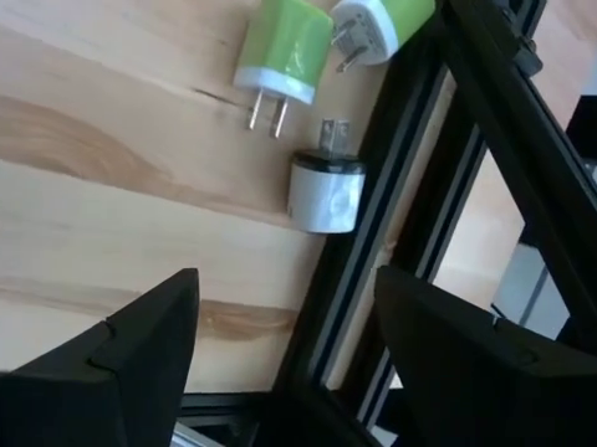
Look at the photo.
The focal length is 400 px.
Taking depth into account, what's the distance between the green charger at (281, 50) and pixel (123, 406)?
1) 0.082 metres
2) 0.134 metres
2
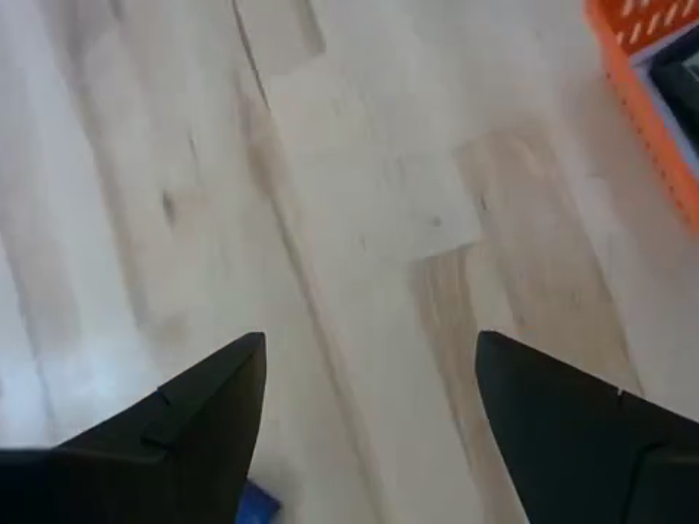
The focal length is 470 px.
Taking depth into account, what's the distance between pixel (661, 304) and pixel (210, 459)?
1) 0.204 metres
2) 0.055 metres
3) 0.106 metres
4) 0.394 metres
1
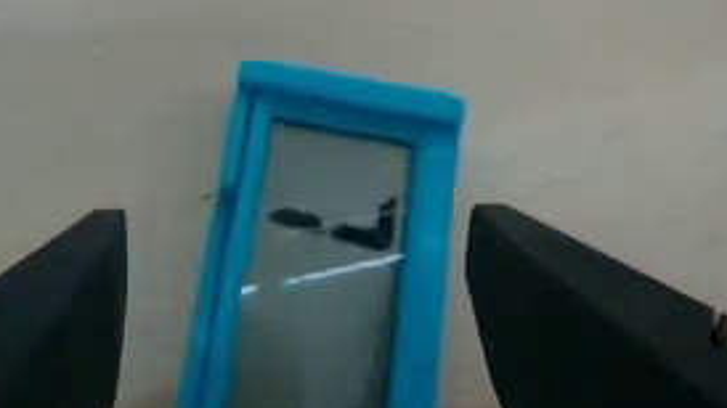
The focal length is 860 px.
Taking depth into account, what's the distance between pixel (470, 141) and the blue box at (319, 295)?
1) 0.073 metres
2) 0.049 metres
2
